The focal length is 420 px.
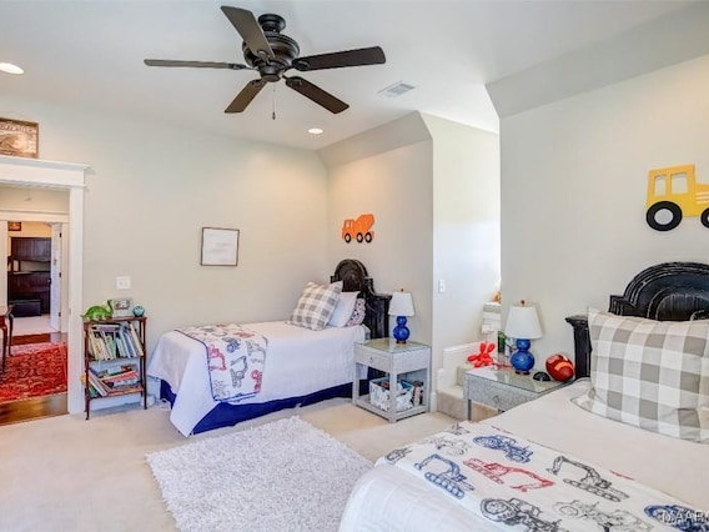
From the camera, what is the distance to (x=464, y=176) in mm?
4231

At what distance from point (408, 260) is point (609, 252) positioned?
73.1 inches

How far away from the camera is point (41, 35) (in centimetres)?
248

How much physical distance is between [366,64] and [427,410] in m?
3.04

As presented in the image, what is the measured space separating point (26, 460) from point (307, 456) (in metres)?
1.93

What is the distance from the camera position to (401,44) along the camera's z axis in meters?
2.62

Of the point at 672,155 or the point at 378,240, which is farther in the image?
the point at 378,240

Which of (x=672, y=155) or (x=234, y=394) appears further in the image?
(x=234, y=394)

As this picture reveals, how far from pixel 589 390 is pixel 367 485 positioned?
143 centimetres

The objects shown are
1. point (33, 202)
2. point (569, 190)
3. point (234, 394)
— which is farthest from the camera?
point (33, 202)

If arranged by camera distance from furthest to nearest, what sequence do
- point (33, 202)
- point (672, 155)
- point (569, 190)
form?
point (33, 202), point (569, 190), point (672, 155)

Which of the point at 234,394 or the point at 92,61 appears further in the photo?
the point at 234,394

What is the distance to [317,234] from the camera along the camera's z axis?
527 cm

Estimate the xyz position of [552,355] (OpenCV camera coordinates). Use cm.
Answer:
(140, 63, 301)

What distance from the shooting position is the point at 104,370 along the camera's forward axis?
3.85 m

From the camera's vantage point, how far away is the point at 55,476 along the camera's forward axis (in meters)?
2.63

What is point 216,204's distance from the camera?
4.52 metres

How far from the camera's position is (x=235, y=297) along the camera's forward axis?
4.64 m

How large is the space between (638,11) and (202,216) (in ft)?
12.8

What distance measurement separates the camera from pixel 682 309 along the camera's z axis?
2.34m

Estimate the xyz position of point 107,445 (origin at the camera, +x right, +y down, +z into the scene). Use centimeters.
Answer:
(-185, 134, 310)

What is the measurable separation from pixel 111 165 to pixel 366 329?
117 inches

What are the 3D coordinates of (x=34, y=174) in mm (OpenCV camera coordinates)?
(-2772, -794, 3551)
